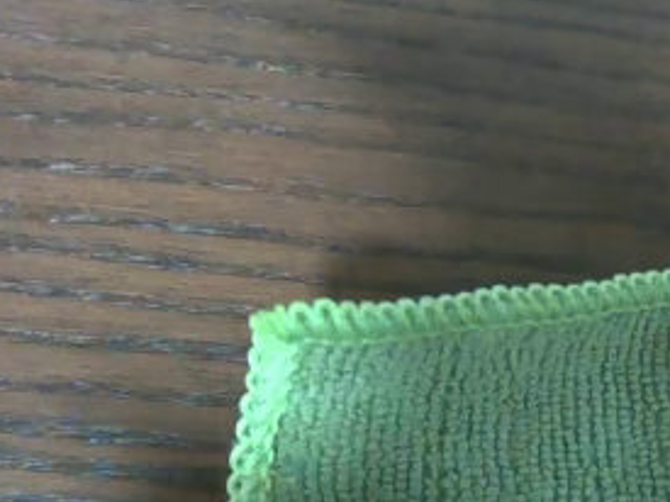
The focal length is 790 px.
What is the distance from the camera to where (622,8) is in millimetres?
121

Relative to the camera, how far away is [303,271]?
4.28 inches

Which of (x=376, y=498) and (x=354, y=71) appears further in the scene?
(x=354, y=71)

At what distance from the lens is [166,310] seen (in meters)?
0.11

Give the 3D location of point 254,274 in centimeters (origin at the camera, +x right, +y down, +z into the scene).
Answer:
(-1.0, 0.3, 10.9)

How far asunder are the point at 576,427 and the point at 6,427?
0.231ft

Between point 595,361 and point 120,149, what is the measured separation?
0.07 m

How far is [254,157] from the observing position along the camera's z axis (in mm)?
114

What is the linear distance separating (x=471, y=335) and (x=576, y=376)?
0.049ft

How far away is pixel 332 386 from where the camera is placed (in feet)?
0.34

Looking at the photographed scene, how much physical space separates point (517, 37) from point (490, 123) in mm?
15

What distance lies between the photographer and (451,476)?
0.321 feet

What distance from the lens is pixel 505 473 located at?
0.10 metres

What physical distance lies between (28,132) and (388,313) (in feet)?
0.18

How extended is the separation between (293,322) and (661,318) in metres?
0.05

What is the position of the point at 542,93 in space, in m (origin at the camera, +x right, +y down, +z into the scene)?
(0.031, -0.024, 0.117)

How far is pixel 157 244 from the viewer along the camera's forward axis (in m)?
0.11

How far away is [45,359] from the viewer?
0.348ft

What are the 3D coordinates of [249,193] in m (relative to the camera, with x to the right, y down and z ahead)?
(-0.011, -0.008, 0.112)
